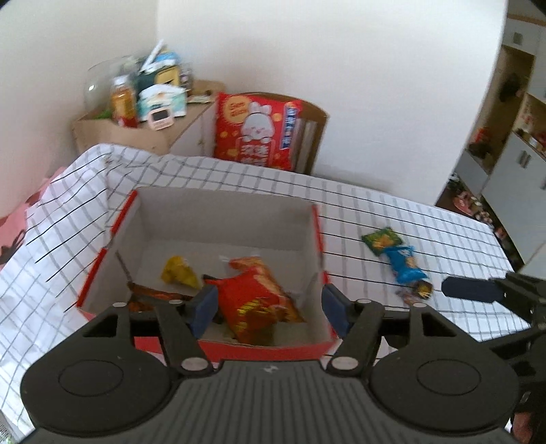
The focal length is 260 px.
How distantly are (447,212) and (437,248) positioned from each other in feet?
0.605

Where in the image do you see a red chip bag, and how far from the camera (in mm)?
(259, 293), 271 mm

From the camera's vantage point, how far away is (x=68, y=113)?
20.09 inches

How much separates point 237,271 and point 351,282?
190 millimetres

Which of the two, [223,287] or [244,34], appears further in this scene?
[244,34]

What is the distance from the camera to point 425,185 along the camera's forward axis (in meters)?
1.233

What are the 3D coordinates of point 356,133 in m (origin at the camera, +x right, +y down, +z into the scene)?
(0.407, -0.445, 1.103)

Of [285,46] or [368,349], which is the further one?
[285,46]

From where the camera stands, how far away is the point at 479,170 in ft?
6.497

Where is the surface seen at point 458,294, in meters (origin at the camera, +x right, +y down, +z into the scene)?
(0.153, 0.054, 0.162)

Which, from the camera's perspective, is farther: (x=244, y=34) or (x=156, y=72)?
(x=244, y=34)

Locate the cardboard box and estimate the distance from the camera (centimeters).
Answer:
[225, 212], 37.9 centimeters

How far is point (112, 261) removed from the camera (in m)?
0.279

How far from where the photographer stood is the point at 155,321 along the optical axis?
84mm

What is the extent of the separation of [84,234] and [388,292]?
561 mm

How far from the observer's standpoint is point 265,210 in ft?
1.232

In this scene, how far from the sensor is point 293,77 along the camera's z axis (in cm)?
95.8

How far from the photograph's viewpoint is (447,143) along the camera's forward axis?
103.8 cm

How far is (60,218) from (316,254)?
0.476 m
